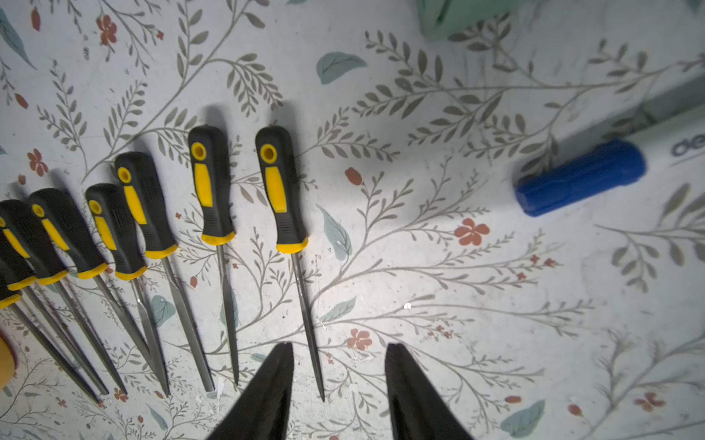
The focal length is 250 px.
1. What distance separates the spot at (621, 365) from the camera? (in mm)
Its depth is about 127 millimeters.
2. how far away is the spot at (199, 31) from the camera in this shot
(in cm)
That's 12.4 centimeters.
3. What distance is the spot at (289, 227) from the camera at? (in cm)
Depth: 13.2 centimeters.
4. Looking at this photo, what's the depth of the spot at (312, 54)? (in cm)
Depth: 11.6 centimeters.
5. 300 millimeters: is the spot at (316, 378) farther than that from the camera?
nope
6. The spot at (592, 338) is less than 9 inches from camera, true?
yep
